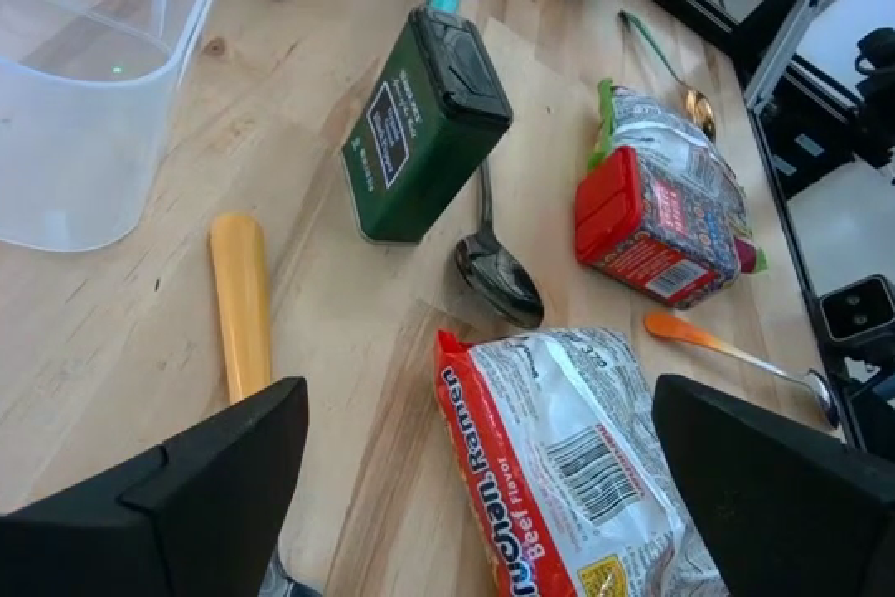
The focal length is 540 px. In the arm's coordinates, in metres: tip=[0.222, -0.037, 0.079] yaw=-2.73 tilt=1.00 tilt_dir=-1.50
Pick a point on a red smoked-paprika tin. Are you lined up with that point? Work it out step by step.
Red smoked-paprika tin: at (655, 241)
Going straight down, the gripper lands at: (329, 497)
Gap right in the image ≈ 0.152 m
Gap up in the image ≈ 0.139 m
Image right, in the arm's axes = (cos(yaw), sin(yaw)) = (cos(-2.73), sin(-2.73)) = (-0.916, -0.400)
Image up, in the arm's axes = (-sin(yaw), cos(yaw)) = (0.400, -0.916)
Move = gap right · image right + gap up · image up = 0.152 · (-0.916, -0.400) + 0.139 · (0.400, -0.916) = (-0.084, -0.188) m
Goal = tip + move = (0.222, -0.037) + (-0.084, -0.188) = (0.138, -0.225) m
Length of the move = √((-0.084)² + (-0.188)²) = 0.206 m
Lined up (within 0.02 m)? 0.206 ≥ 0.02, so no
